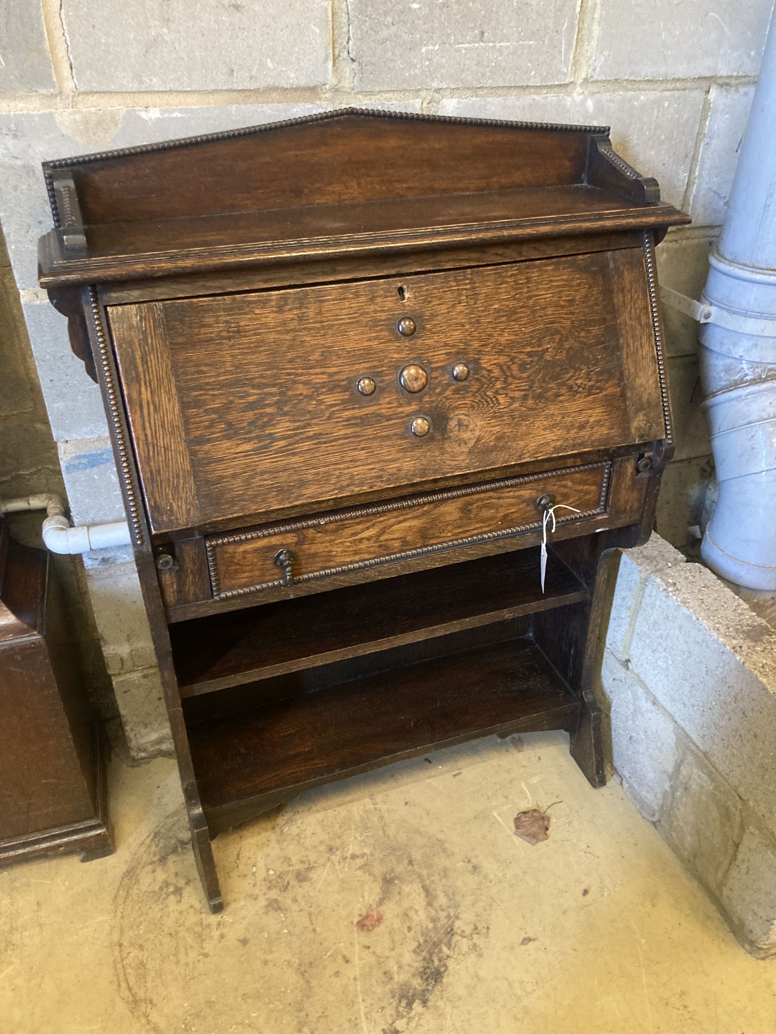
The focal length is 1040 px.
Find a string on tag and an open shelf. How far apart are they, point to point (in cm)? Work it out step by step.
String on tag: at (544, 534), depth ≈ 145.2 cm
Open shelf: at (362, 619), depth ≈ 160.3 cm
Offset across the image ≈ 29.2 cm
Depth offset = 160.3 − 145.2 = 15.1 cm
Total distance = √(offset across the image² + depth offset²) = √(29.2² + 15.1²) = 32.9 cm
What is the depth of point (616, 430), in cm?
140.6
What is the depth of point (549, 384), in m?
1.369
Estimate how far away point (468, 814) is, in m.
1.765
